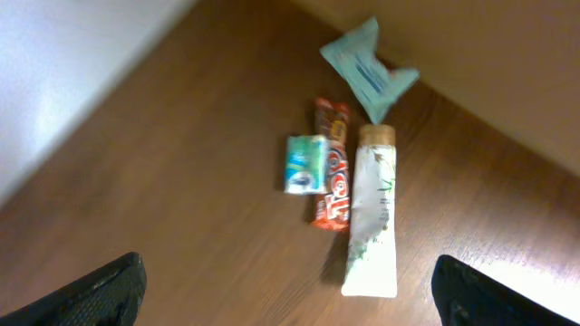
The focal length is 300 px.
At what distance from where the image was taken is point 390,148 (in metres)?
0.367

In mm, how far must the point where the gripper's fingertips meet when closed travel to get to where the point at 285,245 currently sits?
304

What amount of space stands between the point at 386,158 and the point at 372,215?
7.3 centimetres

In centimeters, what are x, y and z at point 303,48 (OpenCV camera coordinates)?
(2.5, -17.8, 46.0)

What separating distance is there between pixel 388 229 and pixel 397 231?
0.051 m

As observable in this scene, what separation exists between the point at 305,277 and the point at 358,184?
13.8 cm

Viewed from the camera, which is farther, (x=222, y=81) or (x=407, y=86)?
(x=222, y=81)

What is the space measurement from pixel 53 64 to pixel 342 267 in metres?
0.446

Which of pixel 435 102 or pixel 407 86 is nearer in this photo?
pixel 407 86

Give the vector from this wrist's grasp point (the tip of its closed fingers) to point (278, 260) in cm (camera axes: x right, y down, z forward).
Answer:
(-1.1, 9.4, 29.0)

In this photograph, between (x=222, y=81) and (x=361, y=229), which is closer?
(x=361, y=229)

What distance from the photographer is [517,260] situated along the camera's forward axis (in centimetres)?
37.9

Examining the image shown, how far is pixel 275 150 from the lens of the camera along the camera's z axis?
421 mm

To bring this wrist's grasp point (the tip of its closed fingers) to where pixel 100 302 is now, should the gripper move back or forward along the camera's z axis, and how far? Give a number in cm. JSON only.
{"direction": "back", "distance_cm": 2.1}

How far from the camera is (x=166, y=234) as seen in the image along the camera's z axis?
396 millimetres

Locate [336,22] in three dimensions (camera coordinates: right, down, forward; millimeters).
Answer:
(78, -221, 462)

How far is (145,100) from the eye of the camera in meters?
0.443

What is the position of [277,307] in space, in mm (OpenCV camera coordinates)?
(-12, 184, 371)

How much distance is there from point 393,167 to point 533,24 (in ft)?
0.663

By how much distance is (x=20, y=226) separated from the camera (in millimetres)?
401

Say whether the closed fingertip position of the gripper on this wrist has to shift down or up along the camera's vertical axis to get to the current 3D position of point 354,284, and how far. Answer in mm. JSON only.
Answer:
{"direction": "down", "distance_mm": 112}

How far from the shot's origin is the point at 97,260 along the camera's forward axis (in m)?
0.389

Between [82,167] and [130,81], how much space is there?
148 mm

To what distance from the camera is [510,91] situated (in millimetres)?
374

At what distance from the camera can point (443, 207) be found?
0.397 meters
